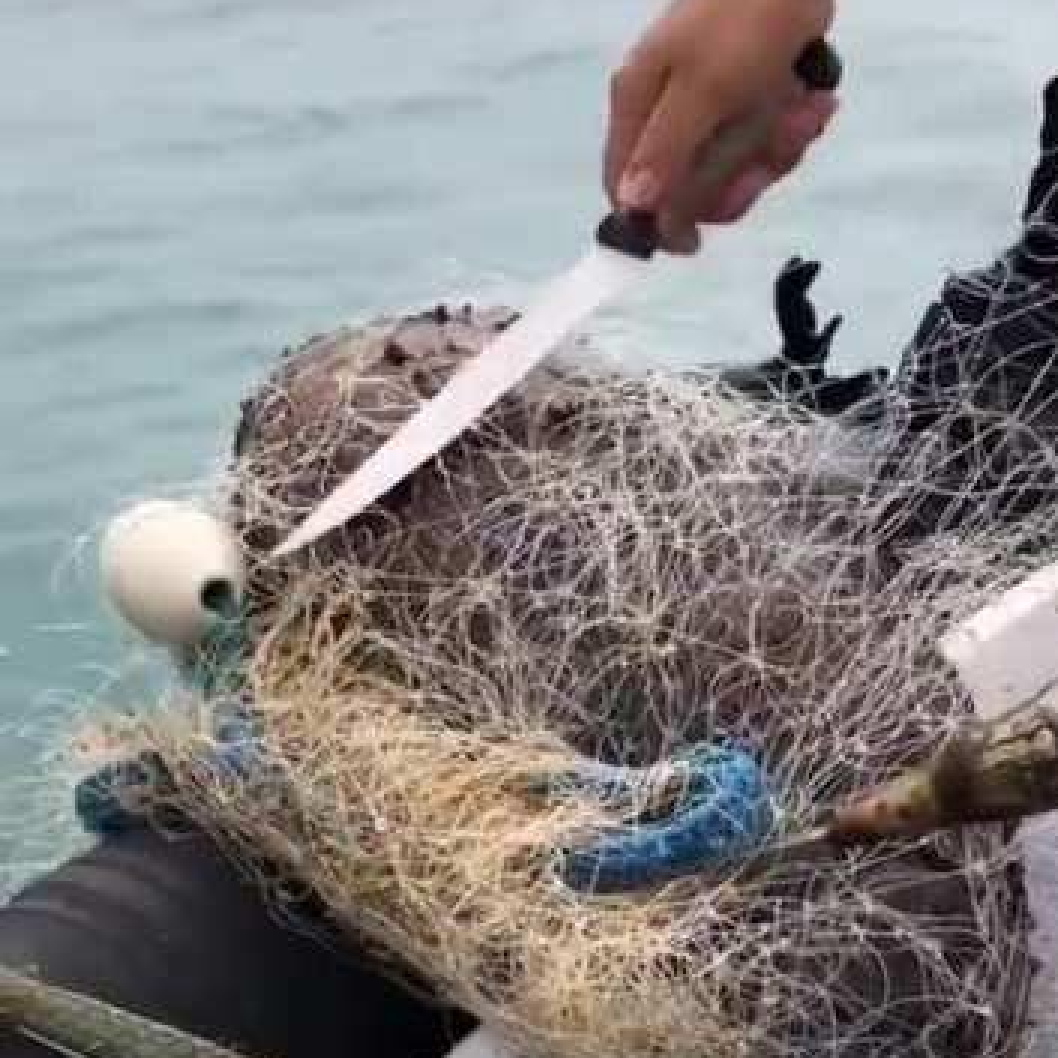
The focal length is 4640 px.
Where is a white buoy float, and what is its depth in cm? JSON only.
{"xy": [172, 570], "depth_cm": 217.4}
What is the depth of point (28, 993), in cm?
194.4
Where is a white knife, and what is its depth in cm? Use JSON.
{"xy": [531, 334], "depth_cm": 214.8}
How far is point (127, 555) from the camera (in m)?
2.181
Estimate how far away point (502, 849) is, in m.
2.014
